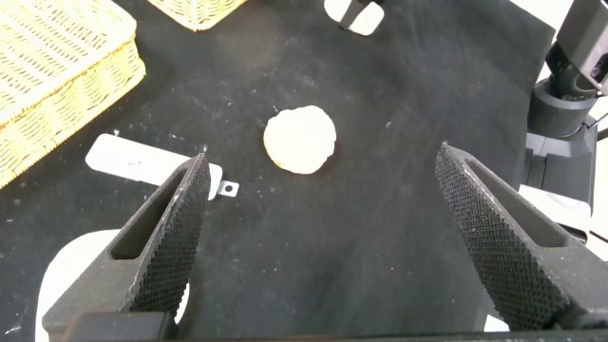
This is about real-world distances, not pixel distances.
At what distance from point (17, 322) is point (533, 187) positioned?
63.3cm

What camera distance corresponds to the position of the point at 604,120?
0.564 m

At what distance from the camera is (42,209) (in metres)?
0.274

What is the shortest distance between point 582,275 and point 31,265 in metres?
0.347

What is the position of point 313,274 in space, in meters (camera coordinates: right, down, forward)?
(0.016, 0.104, 0.307)

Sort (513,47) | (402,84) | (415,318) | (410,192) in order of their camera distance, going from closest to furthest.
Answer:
(415,318) < (410,192) < (402,84) < (513,47)

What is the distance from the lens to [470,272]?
352mm

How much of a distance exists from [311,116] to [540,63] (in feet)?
1.618

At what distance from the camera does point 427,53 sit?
0.493 meters

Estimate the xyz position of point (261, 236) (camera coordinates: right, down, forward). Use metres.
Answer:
(-0.037, 0.067, 0.311)

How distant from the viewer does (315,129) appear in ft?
1.095

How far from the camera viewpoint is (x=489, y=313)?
0.336m

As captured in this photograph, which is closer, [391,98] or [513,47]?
[391,98]

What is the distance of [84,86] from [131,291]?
0.294 meters

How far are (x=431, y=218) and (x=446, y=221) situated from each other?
20 millimetres

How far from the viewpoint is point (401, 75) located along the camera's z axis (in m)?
0.459

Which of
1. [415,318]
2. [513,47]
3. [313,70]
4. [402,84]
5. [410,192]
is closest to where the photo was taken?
[415,318]

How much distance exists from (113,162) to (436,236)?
1.176 feet

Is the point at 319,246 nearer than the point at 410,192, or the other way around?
the point at 319,246

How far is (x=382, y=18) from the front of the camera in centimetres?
50.6

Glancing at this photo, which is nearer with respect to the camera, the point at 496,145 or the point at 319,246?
the point at 319,246

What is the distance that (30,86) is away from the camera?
12.27 inches

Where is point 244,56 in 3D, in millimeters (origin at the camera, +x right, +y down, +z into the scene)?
(-71, -150, 406)
